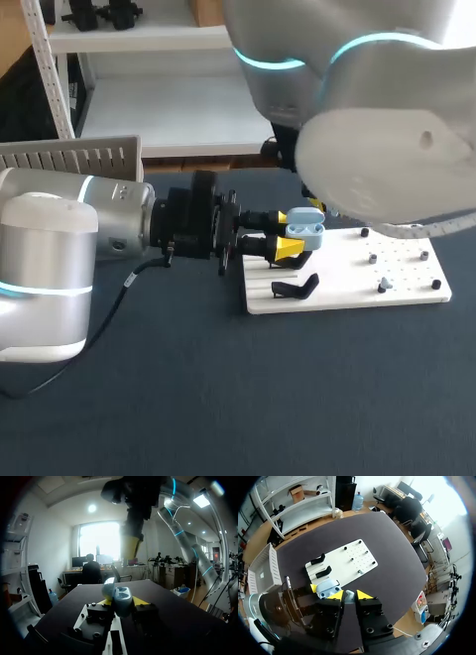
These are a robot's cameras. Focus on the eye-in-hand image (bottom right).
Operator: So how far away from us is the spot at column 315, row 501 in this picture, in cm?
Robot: Around 119.9 cm
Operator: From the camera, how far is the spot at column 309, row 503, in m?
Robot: Around 1.157 m
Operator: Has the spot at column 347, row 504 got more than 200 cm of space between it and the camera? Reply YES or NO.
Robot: NO
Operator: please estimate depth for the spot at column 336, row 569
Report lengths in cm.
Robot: Around 32.1 cm
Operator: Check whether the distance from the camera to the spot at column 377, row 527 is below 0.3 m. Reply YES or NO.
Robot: NO
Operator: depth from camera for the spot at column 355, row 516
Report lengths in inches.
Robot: Around 17.8 in
